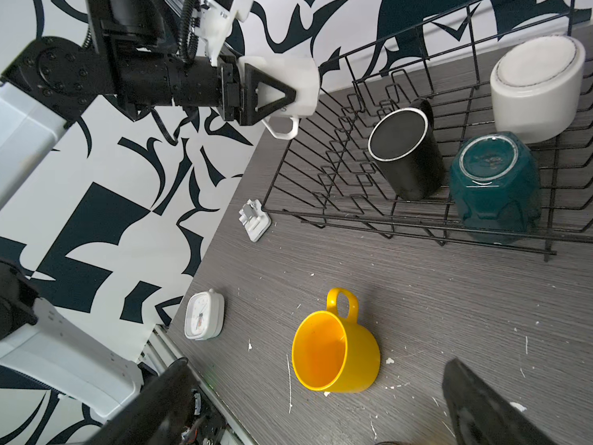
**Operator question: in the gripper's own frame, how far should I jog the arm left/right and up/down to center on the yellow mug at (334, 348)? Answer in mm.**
The in-plane displacement from the gripper axis to the yellow mug at (334, 348) amounts to 26mm right and 240mm down.

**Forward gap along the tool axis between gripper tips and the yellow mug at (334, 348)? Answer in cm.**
The remaining forward travel before the fingers are even with the yellow mug at (334, 348) is 20.6cm.

